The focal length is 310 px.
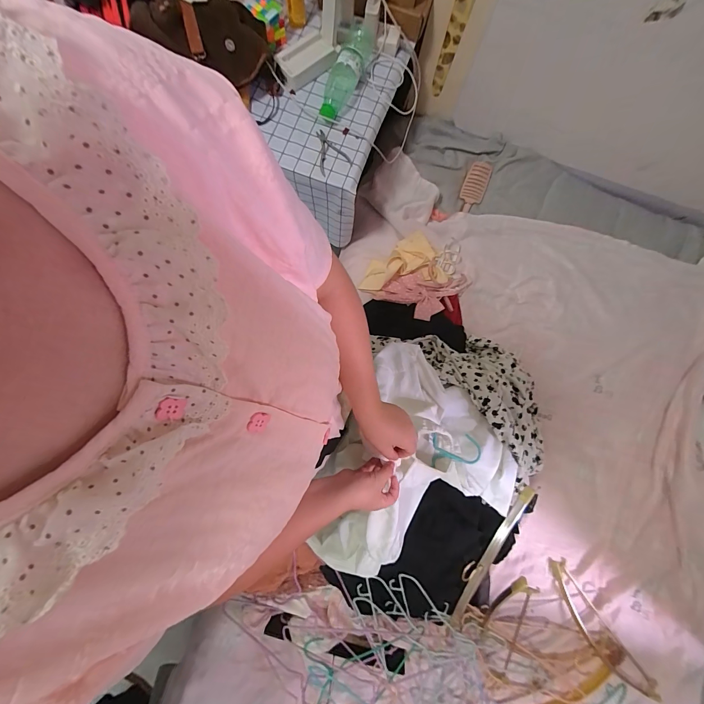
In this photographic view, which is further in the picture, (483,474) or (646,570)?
(646,570)

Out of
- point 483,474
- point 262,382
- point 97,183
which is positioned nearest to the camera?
point 97,183

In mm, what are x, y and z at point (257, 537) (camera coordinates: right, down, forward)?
(-72, 142, 241)

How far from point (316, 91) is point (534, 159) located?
0.66 metres

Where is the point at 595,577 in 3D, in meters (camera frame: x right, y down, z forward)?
(0.645, 0.599, 0.835)

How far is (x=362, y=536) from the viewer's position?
0.65 m

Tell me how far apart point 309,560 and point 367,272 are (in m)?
0.77

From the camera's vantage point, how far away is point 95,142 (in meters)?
0.14

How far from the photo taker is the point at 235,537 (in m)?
0.23

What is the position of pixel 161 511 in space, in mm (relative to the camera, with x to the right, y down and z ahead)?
(-115, 96, 191)

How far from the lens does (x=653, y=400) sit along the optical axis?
0.89 metres

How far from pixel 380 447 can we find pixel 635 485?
33.59 inches

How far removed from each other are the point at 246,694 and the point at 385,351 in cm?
88.2

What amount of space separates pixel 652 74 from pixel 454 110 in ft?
1.51

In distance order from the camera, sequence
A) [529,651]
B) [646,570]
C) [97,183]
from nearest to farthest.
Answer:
[97,183], [529,651], [646,570]

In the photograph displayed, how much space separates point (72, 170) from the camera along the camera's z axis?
13.8cm

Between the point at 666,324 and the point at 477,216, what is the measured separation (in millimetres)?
618

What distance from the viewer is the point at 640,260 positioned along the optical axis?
3.021 ft

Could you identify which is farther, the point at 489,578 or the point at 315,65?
the point at 489,578

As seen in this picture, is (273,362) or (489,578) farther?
(489,578)

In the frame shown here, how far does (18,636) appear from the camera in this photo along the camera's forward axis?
0.15 m

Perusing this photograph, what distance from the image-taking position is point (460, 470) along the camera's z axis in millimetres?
655

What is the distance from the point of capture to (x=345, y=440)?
653 mm
